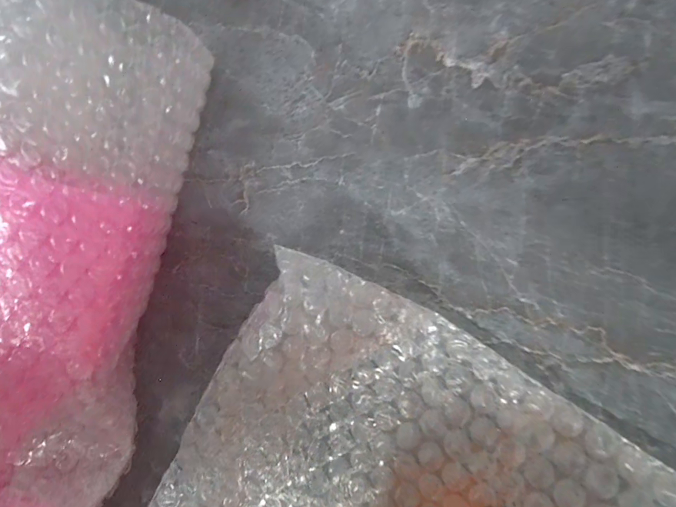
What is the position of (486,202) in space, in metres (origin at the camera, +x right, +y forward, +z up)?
(0.054, 0.193, 0.018)

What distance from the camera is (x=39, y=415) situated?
21.1 cm

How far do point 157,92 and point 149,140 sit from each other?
0.018 m

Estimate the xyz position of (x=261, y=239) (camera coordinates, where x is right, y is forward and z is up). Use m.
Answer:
(-0.035, 0.232, 0.006)

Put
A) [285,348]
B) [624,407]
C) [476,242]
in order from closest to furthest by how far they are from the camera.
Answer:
[624,407] < [476,242] < [285,348]

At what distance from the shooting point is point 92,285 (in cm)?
20.3

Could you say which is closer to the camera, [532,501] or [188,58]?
[532,501]

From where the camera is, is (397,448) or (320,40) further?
(320,40)

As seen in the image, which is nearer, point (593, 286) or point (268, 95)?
point (593, 286)

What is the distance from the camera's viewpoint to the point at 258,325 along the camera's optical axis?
228 mm

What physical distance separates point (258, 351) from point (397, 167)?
9.5cm

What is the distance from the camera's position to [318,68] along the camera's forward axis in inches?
8.88

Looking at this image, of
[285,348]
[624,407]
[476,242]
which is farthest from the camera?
[285,348]

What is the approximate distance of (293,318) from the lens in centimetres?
22.1

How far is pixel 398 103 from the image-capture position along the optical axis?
21.0cm

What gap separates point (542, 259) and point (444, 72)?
7.6 cm

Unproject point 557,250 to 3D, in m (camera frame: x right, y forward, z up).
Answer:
(0.075, 0.183, 0.001)

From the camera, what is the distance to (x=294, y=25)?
232 millimetres

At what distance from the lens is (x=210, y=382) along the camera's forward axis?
0.782 feet

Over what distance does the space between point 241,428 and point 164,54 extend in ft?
0.493

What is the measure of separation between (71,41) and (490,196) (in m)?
0.159

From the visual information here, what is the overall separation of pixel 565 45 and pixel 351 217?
0.318 ft

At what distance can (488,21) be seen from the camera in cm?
19.8
